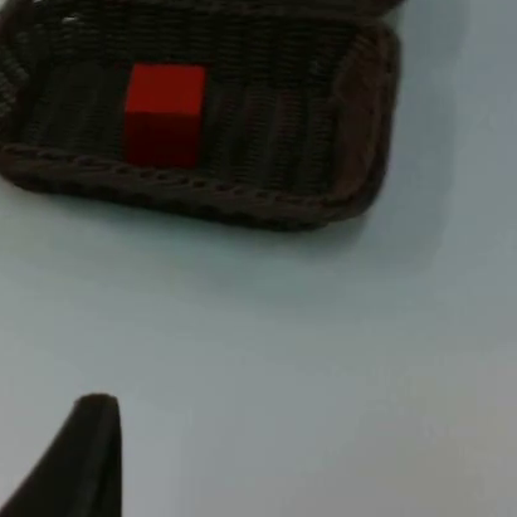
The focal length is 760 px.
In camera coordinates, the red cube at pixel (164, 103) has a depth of 50.0cm.
